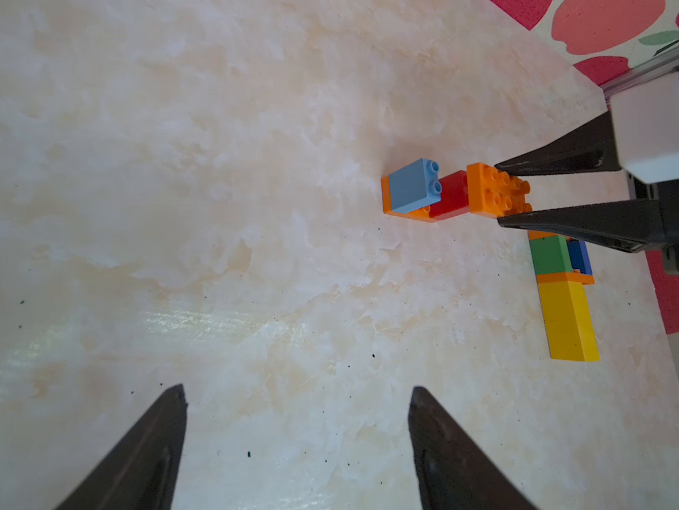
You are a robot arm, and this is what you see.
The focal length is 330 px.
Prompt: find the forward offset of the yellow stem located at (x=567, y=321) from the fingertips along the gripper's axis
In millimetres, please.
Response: 208 mm

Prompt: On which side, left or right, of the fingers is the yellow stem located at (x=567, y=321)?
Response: right

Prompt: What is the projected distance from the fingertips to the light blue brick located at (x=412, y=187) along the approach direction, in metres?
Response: 0.188 m

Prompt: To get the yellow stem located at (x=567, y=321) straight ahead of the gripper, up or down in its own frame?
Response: down

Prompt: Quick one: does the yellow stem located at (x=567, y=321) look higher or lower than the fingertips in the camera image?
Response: higher

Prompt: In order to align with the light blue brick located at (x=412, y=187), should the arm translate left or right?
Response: right

